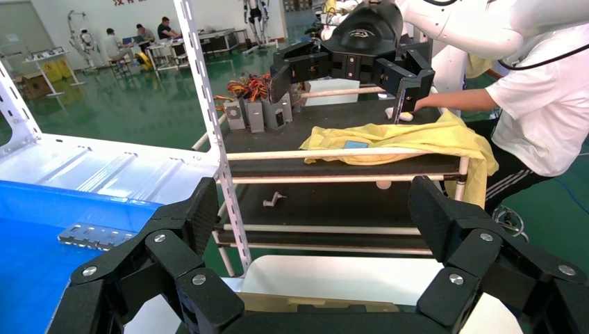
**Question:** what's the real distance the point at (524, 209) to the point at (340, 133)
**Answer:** 1.36 metres

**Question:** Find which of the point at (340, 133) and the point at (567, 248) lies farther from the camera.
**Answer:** the point at (567, 248)

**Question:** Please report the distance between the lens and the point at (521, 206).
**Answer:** 1.82 metres

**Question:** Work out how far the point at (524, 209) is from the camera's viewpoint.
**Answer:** 1.80 metres

